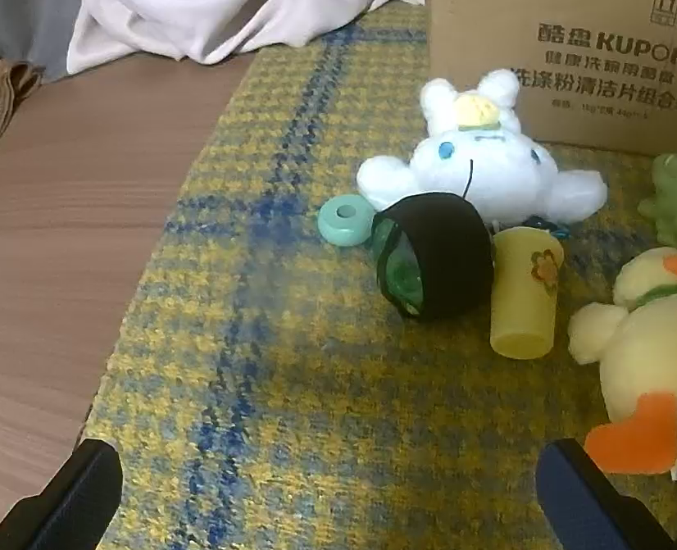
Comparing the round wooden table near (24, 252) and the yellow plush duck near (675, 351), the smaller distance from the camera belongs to the yellow plush duck.
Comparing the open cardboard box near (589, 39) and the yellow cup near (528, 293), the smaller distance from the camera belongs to the yellow cup.
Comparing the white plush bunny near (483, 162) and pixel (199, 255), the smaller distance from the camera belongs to the white plush bunny near (483, 162).
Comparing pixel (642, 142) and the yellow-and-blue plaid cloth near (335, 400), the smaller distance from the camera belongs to the yellow-and-blue plaid cloth near (335, 400).
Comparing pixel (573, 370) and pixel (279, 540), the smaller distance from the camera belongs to pixel (279, 540).
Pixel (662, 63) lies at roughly 0.26 m from the camera.
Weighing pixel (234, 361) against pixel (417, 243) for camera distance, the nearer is pixel (417, 243).
